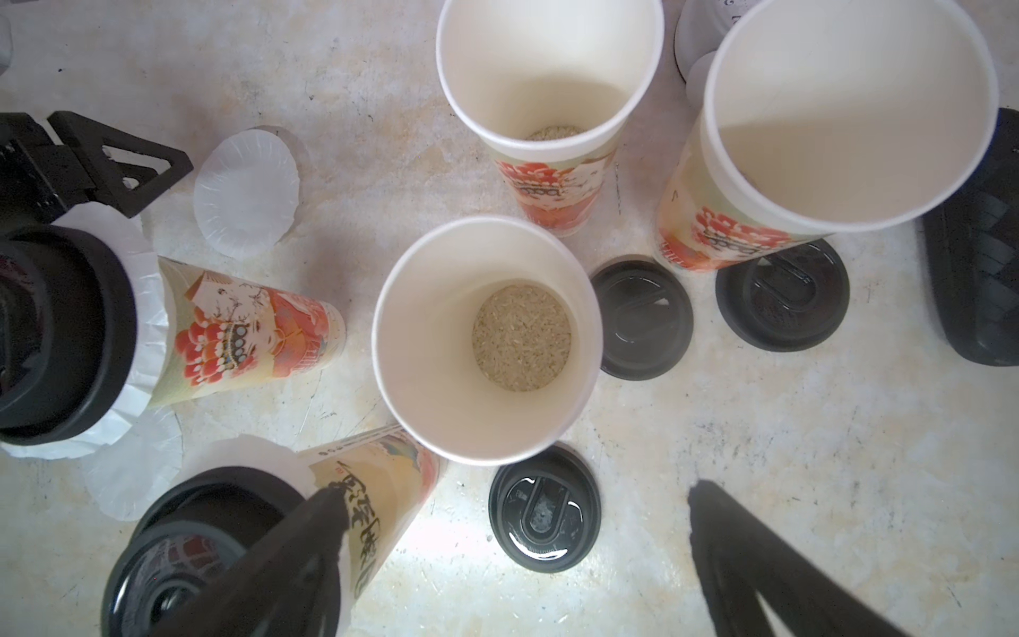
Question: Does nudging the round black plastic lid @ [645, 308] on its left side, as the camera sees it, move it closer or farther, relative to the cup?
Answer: closer

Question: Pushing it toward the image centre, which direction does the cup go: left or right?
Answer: left

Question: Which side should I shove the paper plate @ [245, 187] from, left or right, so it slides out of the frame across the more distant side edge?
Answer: left

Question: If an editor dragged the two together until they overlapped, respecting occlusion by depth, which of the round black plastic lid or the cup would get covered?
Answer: the round black plastic lid

